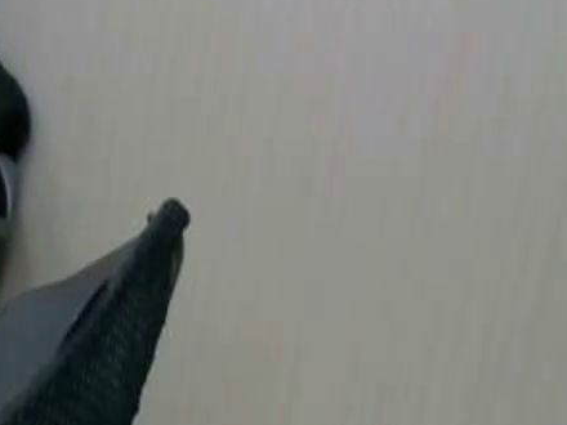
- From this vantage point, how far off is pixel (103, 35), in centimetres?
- Around 109.8cm.
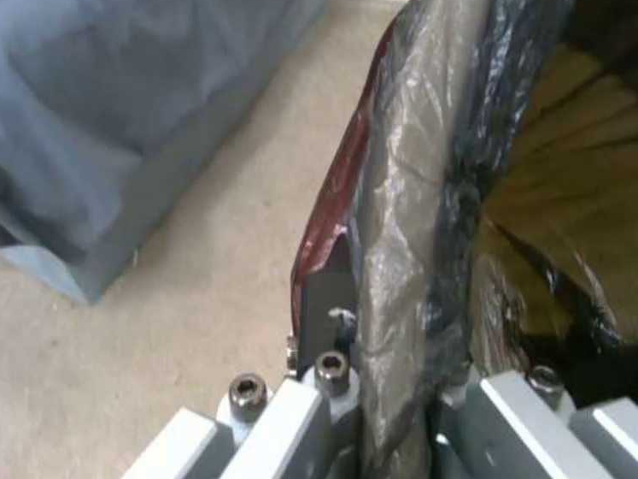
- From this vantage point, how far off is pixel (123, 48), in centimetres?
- Around 48.0cm.
